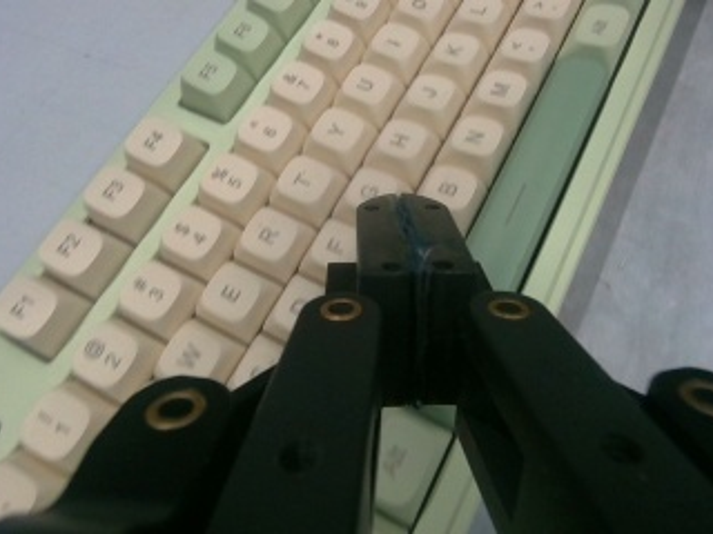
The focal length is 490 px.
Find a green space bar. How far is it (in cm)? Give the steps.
Location: (509, 230)
Opposite edges: (510, 153), (567, 179)
Span in pixels = sqrt((567 - 510)**2 + (179 - 153)**2) = 63 px
True span ~ 1.7 cm
Depth = focal length * true span / span in pixels = 490 * 1.7 / 63 = 13.2 cm
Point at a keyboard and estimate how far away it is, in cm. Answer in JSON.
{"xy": [462, 103], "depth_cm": 14.7}
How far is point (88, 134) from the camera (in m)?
0.200
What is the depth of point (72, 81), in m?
0.214
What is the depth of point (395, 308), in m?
0.085
